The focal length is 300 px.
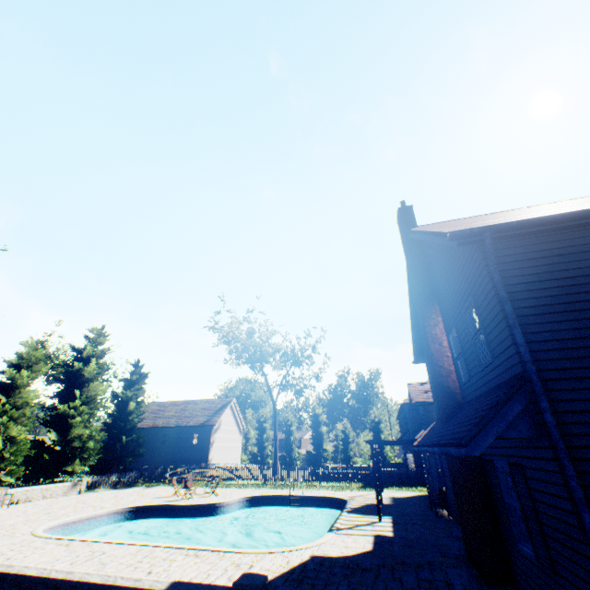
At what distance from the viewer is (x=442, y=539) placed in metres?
10.2

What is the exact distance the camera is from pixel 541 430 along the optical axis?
4750 mm

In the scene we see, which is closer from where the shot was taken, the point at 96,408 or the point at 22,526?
the point at 22,526

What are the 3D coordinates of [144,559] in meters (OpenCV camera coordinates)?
(-4.47, 7.84, 8.76)

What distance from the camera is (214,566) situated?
815 cm

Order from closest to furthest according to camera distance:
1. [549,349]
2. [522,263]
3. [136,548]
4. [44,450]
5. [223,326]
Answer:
1. [549,349]
2. [522,263]
3. [136,548]
4. [44,450]
5. [223,326]

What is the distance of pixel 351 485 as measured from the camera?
82.9ft

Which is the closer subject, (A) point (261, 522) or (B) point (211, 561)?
(B) point (211, 561)

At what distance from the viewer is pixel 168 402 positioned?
5053 centimetres

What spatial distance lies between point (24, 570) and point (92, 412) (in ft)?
82.4

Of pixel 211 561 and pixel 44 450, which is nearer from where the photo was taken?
pixel 211 561

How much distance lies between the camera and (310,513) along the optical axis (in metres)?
19.6

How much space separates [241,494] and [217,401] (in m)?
28.6

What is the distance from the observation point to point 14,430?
68.2 ft

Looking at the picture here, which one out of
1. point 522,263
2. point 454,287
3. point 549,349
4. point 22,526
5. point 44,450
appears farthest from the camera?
point 44,450

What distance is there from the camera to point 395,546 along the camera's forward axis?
9633 mm

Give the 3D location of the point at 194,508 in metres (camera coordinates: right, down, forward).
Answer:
(-5.92, 12.51, 17.30)

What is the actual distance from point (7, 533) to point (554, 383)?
18847 millimetres

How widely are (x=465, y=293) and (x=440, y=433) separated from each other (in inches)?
151

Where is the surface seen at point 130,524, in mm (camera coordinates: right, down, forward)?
(-9265, 12898, 16609)

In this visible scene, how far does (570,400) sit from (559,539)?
219 centimetres

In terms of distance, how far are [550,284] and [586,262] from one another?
81 cm

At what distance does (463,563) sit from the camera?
26.7 feet
